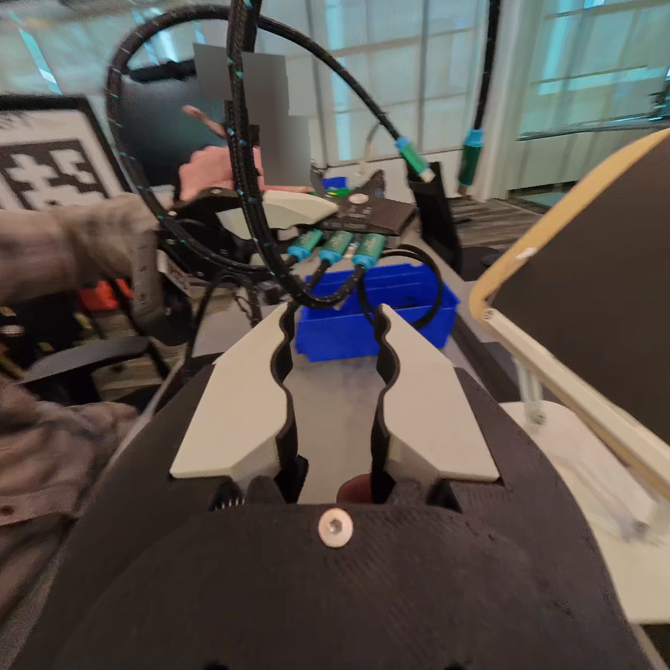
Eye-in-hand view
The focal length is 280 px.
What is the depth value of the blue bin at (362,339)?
0.51 m
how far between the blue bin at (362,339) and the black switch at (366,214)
0.31 m
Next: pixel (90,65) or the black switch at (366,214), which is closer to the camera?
the black switch at (366,214)
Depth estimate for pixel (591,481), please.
0.31 m
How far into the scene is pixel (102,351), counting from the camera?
0.60 m
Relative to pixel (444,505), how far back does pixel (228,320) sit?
0.67 m
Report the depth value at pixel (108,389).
1.69 m
